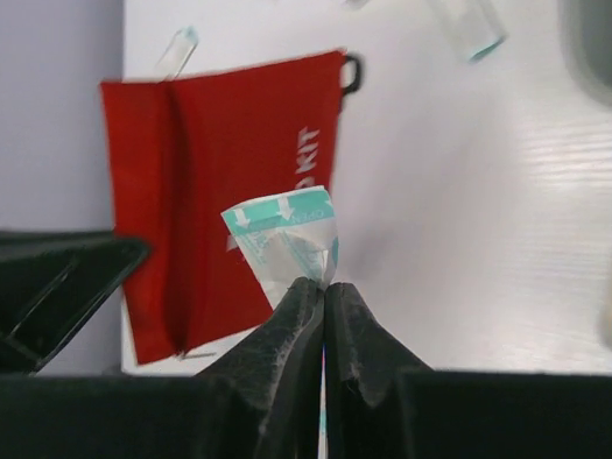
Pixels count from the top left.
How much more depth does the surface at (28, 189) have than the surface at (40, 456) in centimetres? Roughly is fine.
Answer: 66 cm
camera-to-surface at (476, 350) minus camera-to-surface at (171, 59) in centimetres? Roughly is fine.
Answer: -27 cm
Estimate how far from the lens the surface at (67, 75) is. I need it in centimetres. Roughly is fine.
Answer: 71 cm
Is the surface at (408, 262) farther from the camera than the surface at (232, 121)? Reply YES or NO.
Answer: YES
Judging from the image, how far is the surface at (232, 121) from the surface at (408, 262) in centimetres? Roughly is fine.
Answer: 19 cm
